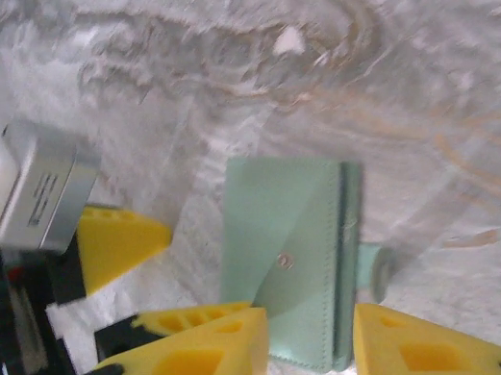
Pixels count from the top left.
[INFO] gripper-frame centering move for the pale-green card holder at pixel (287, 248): Left 1.1 cm, down 4.0 cm.
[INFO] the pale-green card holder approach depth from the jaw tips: 8.8 cm.
